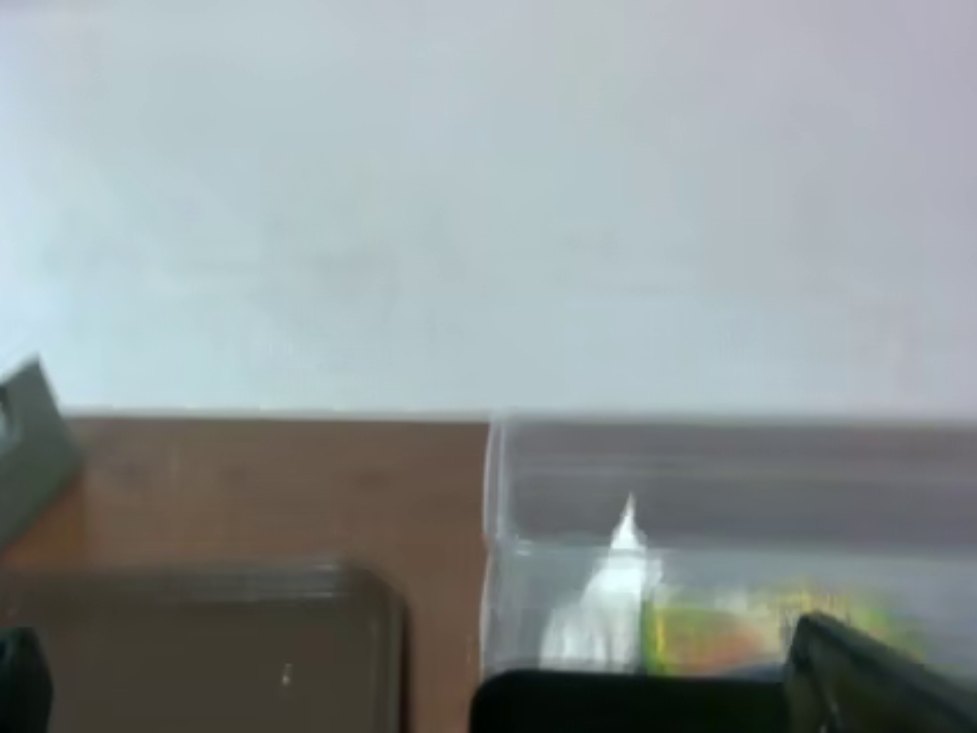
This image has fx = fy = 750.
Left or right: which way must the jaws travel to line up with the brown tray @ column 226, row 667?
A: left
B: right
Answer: A
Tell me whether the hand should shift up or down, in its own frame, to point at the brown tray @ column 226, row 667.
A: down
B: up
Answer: A
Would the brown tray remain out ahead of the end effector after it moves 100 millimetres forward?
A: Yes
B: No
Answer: A
